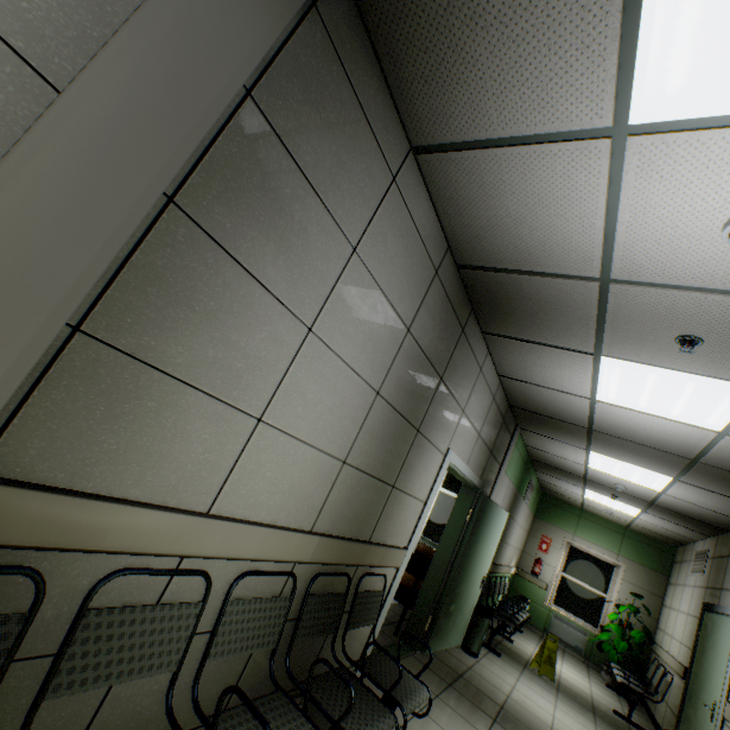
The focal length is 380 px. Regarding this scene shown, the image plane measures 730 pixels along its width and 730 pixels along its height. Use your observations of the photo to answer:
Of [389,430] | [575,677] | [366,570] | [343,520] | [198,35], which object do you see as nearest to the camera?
[198,35]

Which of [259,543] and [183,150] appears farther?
[259,543]

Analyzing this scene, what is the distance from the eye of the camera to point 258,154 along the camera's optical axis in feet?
4.60

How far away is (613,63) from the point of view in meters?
1.37

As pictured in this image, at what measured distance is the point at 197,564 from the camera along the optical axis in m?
1.65

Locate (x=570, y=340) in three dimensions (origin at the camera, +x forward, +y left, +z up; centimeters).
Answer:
(312, -167, 20)

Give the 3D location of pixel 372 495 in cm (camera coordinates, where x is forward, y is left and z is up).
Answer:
(277, -5, -95)

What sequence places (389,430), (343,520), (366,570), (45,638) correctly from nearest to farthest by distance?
(45,638) < (343,520) < (389,430) < (366,570)

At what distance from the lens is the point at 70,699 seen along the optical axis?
1342 mm

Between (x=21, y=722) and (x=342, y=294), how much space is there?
6.46 ft

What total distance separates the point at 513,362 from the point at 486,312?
930mm

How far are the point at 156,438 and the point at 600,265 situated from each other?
8.10ft

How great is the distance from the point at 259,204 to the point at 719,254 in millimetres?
2160

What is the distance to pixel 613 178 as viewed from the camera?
1765mm

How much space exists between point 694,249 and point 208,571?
278 cm

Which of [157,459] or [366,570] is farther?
[366,570]

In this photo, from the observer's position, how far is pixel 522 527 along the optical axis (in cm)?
942

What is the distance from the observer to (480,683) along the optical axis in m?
4.68

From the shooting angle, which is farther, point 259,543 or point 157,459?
point 259,543

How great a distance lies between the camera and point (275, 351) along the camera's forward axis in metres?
1.71

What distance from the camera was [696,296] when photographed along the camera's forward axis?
2143 millimetres

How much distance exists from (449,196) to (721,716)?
21.3 feet

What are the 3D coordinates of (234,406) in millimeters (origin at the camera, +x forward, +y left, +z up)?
(1596, 552, -176)
